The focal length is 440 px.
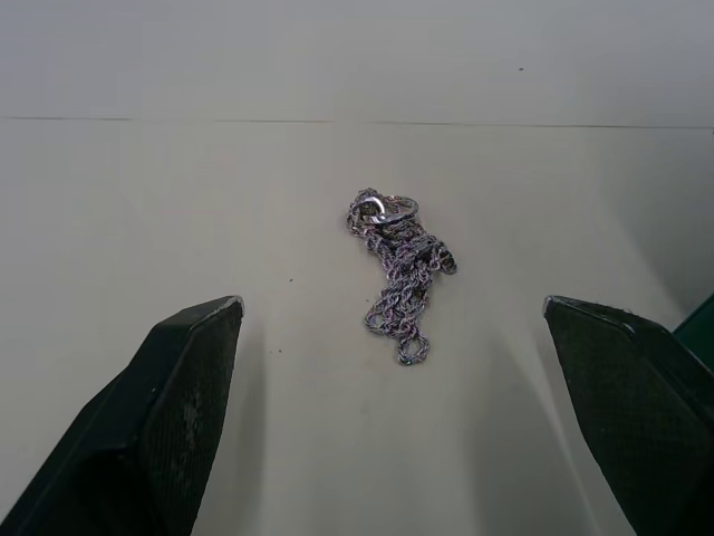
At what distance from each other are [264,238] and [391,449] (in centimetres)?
7.9

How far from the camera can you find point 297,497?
3.66 inches

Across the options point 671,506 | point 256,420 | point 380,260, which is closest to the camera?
point 671,506

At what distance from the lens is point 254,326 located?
0.401 feet

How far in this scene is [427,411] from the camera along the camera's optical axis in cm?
10.8

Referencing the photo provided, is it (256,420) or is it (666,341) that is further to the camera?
(256,420)

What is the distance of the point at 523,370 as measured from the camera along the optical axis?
0.375 ft

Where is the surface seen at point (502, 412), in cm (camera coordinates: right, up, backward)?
(3.6, -3.5, -10.7)

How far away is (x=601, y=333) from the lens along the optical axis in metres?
0.078

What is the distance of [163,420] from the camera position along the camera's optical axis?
0.199 feet

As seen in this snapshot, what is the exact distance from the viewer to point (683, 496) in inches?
2.37

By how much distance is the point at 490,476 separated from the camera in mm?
98

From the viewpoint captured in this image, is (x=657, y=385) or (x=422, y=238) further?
(x=422, y=238)

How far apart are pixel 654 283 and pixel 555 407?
59 millimetres

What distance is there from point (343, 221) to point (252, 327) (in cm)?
5.1

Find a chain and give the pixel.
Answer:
(398, 257)

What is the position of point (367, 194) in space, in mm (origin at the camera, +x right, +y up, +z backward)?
(4, 25, -145)
